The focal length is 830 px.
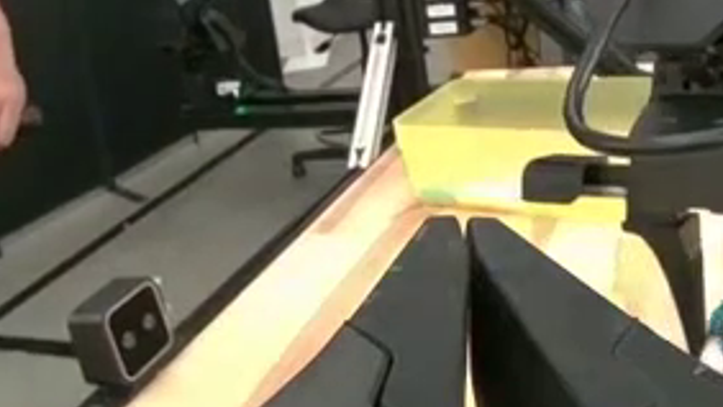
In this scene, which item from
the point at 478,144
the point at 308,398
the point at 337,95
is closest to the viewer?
the point at 308,398

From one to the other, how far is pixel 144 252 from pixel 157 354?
82.45 inches

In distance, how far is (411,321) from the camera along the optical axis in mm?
77

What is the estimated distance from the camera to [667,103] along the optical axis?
37.2cm

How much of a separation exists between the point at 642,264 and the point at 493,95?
0.702 feet

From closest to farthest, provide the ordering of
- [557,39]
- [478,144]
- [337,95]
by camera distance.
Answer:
[478,144] → [557,39] → [337,95]

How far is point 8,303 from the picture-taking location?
2.362 m

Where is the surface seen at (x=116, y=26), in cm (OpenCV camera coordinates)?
(-86.4, -62.9, 294.7)

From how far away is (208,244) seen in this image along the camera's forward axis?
2.488 meters

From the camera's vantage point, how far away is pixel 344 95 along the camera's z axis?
0.893 meters

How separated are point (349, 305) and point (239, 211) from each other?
2195 millimetres

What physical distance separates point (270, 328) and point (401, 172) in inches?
9.13

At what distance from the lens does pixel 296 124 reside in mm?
890

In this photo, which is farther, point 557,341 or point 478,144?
point 478,144

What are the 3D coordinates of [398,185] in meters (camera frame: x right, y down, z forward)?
(0.031, -0.016, 0.680)

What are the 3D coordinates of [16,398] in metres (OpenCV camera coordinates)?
(-0.767, 0.429, 1.938)

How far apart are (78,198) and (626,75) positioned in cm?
250.7

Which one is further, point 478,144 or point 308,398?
point 478,144

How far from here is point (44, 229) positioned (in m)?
2.806

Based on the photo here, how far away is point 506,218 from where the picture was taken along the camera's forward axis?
0.595 meters

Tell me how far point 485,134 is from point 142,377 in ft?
0.885

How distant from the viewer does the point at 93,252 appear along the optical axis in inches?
101.41

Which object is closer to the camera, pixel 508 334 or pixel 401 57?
pixel 508 334
